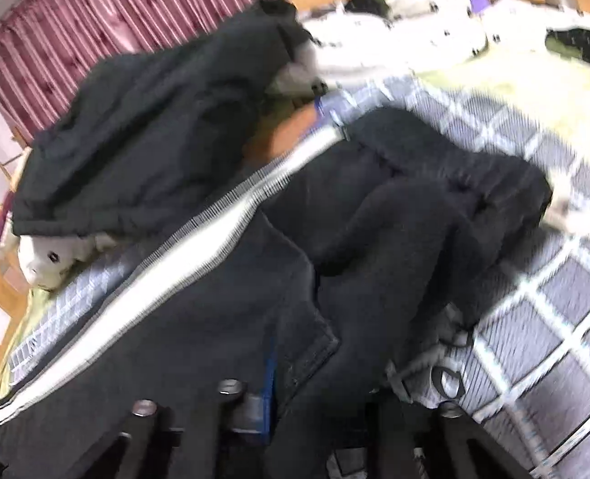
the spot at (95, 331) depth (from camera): 23.8 centimetres
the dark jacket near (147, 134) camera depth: 27.5 centimetres
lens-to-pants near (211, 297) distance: 18.1 centimetres
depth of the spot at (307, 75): 42.2 centimetres
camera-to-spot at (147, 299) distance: 21.9 centimetres
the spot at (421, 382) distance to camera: 10.5 centimetres
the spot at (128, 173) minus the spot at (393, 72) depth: -11.9 centimetres
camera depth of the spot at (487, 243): 10.0 centimetres
